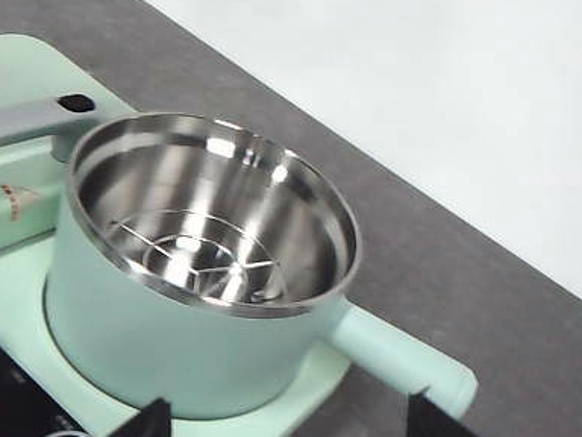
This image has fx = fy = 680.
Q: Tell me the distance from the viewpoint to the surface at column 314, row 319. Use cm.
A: That's 33 centimeters.
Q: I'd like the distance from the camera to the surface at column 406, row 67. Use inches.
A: 28 inches, roughly.
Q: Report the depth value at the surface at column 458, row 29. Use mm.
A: Somewhere near 681 millimeters.
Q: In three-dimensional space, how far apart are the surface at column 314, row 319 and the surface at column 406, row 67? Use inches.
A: Roughly 18 inches in a straight line.
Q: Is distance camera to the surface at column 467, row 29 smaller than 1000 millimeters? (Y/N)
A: Y
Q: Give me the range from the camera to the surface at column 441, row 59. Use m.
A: It's 0.70 meters away.
